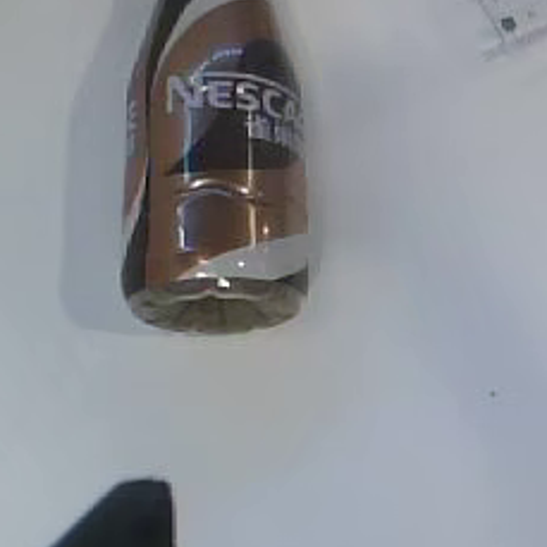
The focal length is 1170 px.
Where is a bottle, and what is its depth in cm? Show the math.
Position in the image: (216, 213)
Endpoints: (133, 85), (298, 91)
Size in the image = √((298 − 133)² + (91 − 85)²) = 165 px
Real size ≈ 5.1 cm
Distance = focal length × real size ÷ size in the image = 1170 × 5.1 ÷ 165 = 36.2 cm
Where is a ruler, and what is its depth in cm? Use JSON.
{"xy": [529, 3], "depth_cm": 43.9}
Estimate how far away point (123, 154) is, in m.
0.407
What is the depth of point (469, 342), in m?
0.408
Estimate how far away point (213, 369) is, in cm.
39.1
